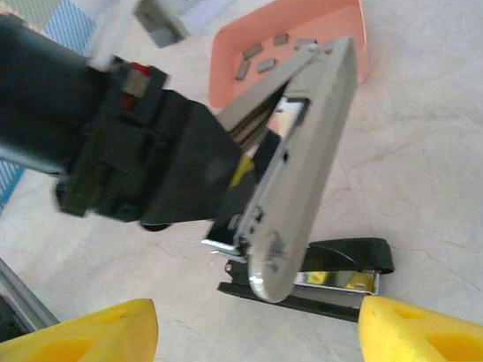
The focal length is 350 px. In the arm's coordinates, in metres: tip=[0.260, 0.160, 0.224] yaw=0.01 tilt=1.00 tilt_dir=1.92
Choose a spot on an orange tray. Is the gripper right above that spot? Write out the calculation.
Orange tray: at (347, 12)
Going straight down, the gripper lands at: (385, 341)
Offset right in the picture: about 0.018 m, after correcting for the viewing angle (in raw pixels, the point is left of the landing spot)
Offset up in the picture: about 0.345 m
Picture right, in the arm's axes = (cos(yaw), sin(yaw)) = (cos(0.01), sin(0.01)) = (1.000, 0.010)
Picture up, in the arm's axes = (-sin(yaw), cos(yaw)) = (-0.010, 1.000)
Move = offset right * picture right + offset up * picture up = 0.018 * (1.000, 0.010) + 0.345 * (-0.010, 1.000) = (0.015, 0.345) m
Target = tip + move = (0.260, 0.160) + (0.015, 0.345) = (0.275, 0.505) m
Distance to move = sqrt(0.015^2 + 0.345^2) = 0.345 m
Lined up (within 0.02 m)? 0.345 >= 0.02, so no
